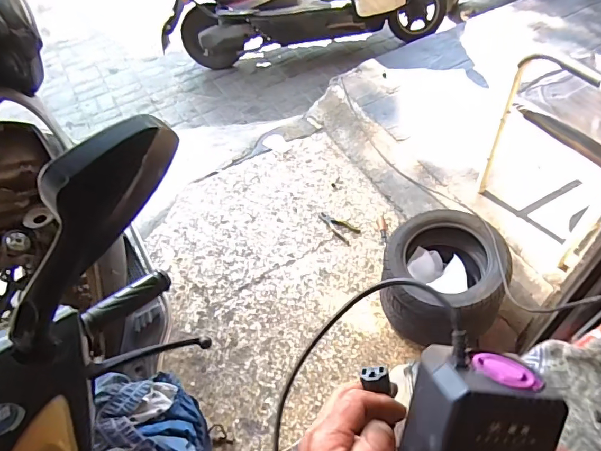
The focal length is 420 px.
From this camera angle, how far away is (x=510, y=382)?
258mm

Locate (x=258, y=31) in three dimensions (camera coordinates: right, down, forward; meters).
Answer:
(-0.243, -1.136, 2.493)

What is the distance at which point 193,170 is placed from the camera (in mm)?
1937

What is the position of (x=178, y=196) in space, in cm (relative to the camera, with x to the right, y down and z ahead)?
(-52.5, -12.5, 186.8)

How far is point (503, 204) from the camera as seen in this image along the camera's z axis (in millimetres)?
1517

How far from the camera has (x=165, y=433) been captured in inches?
41.02

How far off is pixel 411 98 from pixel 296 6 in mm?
1018

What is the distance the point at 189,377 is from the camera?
1396 millimetres

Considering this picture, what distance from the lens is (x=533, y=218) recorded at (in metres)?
1.450

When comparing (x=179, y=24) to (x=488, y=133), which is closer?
(x=488, y=133)

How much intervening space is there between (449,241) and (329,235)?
49.4 centimetres

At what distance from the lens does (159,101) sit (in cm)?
255.1

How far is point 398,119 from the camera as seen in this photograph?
183.2 cm

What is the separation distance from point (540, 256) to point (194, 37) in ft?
7.142

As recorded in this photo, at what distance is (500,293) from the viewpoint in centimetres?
113.5

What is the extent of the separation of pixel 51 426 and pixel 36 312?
11.7 centimetres

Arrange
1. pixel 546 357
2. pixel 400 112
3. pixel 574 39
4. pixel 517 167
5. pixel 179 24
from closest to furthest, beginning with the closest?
pixel 546 357, pixel 517 167, pixel 400 112, pixel 574 39, pixel 179 24

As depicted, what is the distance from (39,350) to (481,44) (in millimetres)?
2296

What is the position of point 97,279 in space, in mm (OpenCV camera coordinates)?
(-516, 136, 1112)

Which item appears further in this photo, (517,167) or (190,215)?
(190,215)

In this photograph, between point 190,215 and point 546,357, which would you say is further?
point 190,215

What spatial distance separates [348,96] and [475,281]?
3.588 ft

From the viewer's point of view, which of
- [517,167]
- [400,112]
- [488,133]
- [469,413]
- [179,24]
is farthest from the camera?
[179,24]
